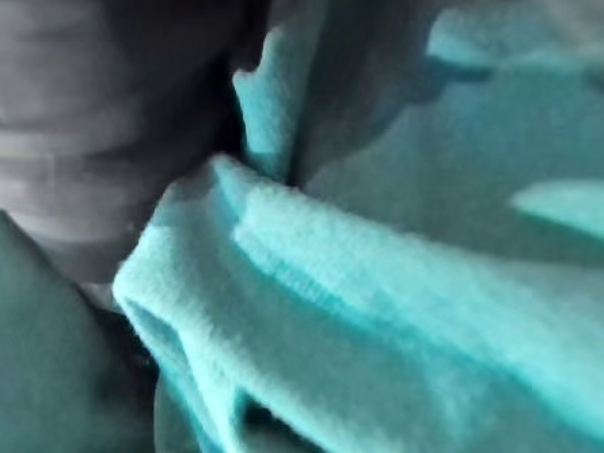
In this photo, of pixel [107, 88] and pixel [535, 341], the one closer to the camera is pixel [107, 88].
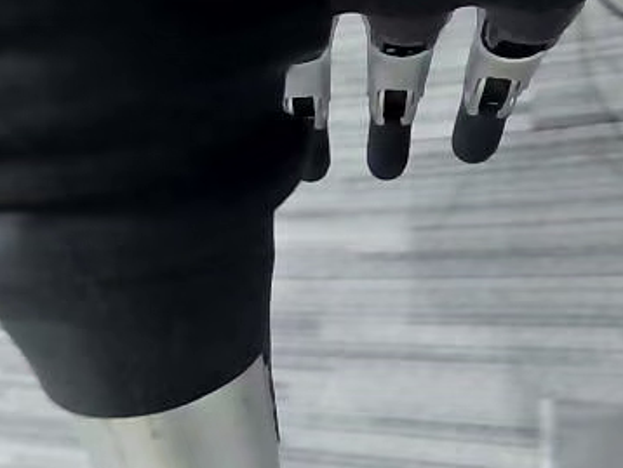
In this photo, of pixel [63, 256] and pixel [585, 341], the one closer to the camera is pixel [63, 256].
